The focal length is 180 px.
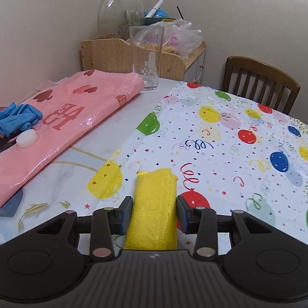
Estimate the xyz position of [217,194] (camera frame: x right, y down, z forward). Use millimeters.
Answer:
(71, 44, 185)

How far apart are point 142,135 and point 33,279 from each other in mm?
225

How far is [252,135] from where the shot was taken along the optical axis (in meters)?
0.267

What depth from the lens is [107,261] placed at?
53mm

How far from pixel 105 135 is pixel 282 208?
25.8 cm

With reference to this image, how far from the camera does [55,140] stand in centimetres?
22.2

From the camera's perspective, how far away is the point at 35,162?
191 mm

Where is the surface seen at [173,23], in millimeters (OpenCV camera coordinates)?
(69, -456, 491)

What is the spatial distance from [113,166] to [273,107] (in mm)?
984

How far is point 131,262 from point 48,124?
0.272 m

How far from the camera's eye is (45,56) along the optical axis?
0.351 meters

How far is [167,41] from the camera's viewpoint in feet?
1.457

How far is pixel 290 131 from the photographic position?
29.3 cm

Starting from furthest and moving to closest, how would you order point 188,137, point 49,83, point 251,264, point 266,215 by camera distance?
1. point 49,83
2. point 188,137
3. point 266,215
4. point 251,264

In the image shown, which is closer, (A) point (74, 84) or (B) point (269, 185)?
(B) point (269, 185)

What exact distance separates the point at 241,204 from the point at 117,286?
0.570 ft

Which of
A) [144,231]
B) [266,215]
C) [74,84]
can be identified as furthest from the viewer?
[74,84]

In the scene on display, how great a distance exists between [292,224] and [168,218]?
0.162 m

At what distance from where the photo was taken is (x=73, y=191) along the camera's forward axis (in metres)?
0.177

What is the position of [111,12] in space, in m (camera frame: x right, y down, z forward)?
(-0.134, -0.446, 0.414)

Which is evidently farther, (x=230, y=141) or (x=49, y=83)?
(x=49, y=83)

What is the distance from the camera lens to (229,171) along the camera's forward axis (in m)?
0.210

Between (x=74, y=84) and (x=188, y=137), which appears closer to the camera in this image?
(x=188, y=137)
